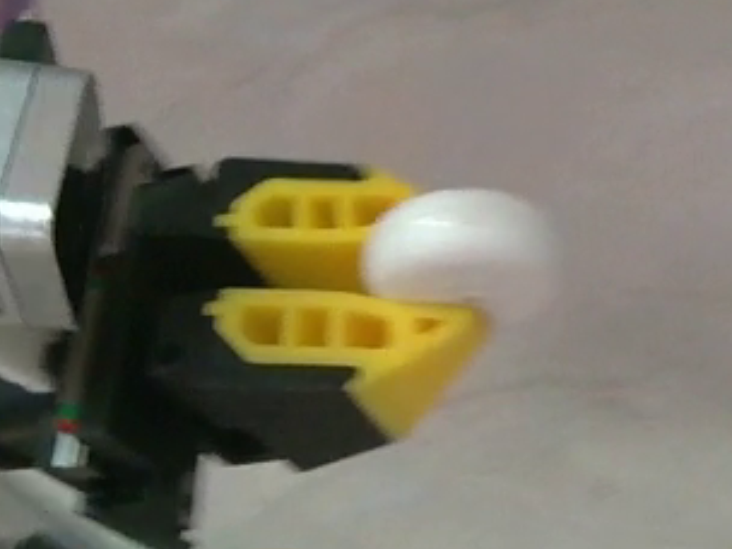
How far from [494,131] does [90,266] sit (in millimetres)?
257

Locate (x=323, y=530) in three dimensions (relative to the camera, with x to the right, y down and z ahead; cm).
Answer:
(-2.0, 13.0, 49.2)

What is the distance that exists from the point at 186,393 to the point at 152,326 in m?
0.018

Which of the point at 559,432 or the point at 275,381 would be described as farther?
the point at 559,432

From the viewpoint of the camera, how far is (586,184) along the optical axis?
0.402 metres

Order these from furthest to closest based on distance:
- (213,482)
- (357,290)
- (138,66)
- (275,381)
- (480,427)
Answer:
1. (138,66)
2. (213,482)
3. (480,427)
4. (357,290)
5. (275,381)

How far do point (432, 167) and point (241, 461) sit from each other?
9.17 inches

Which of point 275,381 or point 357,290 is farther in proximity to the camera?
point 357,290

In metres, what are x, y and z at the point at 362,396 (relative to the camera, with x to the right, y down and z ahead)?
(0.000, 0.028, 0.220)

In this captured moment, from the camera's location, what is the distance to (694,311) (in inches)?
14.42

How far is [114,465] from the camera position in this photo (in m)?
0.227

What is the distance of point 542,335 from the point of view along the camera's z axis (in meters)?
0.412

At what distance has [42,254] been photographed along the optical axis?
0.183 metres

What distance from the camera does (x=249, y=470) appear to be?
1.738ft

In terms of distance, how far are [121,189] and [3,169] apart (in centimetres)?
7.0

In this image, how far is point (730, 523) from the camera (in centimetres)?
35.2

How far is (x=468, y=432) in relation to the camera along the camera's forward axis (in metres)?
0.436

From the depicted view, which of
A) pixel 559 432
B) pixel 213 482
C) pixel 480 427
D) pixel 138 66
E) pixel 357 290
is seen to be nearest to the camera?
pixel 357 290

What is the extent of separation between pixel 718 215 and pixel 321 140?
22.5cm

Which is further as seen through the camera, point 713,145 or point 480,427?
point 480,427

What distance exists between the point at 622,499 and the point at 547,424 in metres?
0.046

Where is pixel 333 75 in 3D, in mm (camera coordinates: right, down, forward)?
(-16, -105, 505)

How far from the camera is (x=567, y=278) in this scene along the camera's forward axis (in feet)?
1.330
